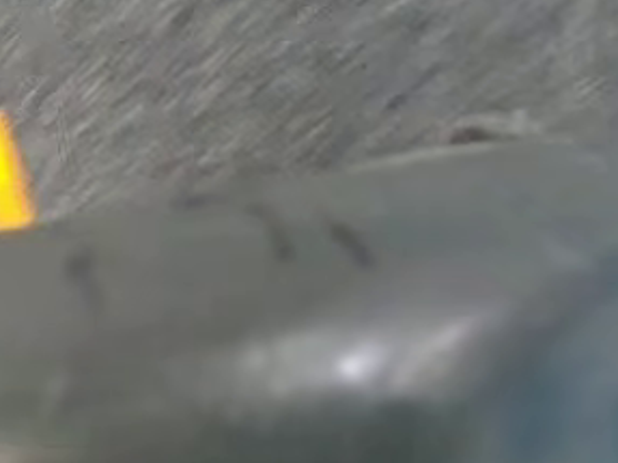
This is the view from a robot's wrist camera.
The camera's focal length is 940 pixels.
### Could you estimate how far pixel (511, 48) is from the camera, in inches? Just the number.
22.8

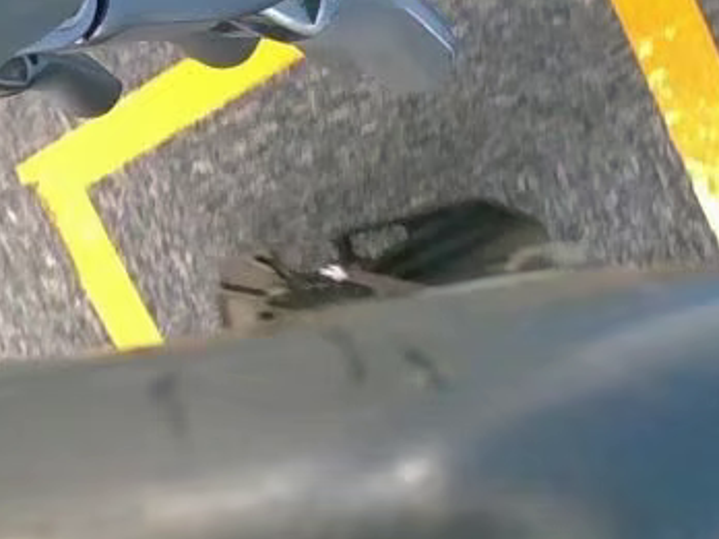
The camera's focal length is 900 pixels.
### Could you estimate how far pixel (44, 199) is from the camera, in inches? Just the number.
26.8

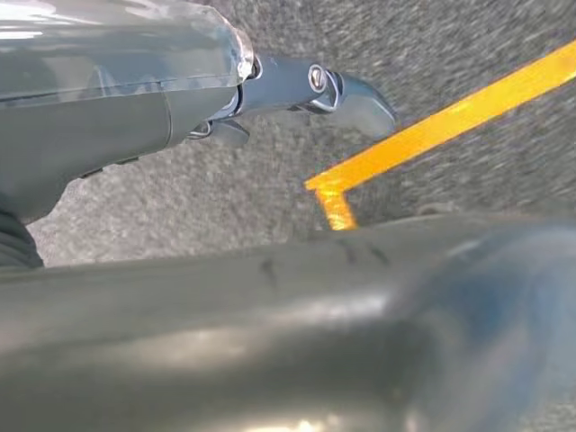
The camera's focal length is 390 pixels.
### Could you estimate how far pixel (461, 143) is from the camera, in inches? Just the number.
22.3

